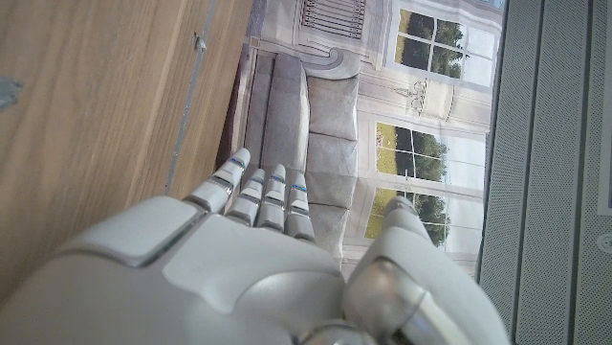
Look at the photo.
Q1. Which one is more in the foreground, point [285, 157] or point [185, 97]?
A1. point [185, 97]

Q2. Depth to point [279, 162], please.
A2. around 57.1 cm

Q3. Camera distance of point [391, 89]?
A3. around 67.6 cm

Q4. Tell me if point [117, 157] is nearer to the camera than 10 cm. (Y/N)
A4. N

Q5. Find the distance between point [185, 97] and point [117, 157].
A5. around 13.8 cm

